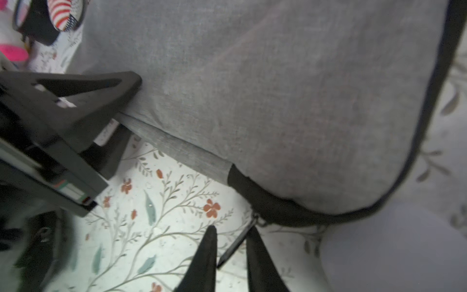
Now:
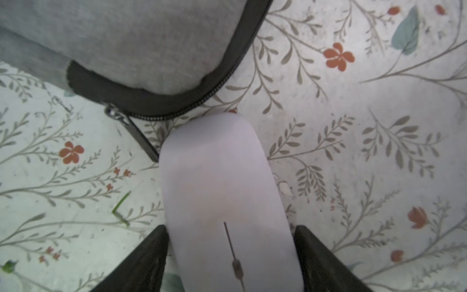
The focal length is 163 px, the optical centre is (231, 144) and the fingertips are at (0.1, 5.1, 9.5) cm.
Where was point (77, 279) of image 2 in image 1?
out of view
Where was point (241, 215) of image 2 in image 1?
out of view
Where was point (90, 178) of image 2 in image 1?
[226, 233]
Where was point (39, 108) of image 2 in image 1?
[189, 172]
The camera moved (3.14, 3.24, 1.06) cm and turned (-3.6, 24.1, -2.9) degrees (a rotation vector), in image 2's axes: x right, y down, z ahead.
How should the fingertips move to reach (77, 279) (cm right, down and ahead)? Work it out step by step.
Match in image 1: out of view, so can't triangulate
Depth ≈ 9.7 cm
Right of the camera ≈ -9.1 cm
Down from the camera ≈ 7.5 cm
From the fingertips = (right, down, depth) − fingertips = (-9.1, 7.5, 9.7) − (0.1, 5.1, 9.5) = (-9.2, 2.4, 0.2) cm
Between the fingers? no
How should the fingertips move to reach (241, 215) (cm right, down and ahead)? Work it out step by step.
Match in image 1: out of view, so can't triangulate
Depth ≈ 8.3 cm
Right of the camera ≈ 0.5 cm
Down from the camera ≈ 3.4 cm
From the fingertips = (right, down, depth) − fingertips = (0.5, 3.4, 8.3) − (0.1, 5.1, 9.5) = (0.4, -1.7, -1.2) cm
Between the fingers? no
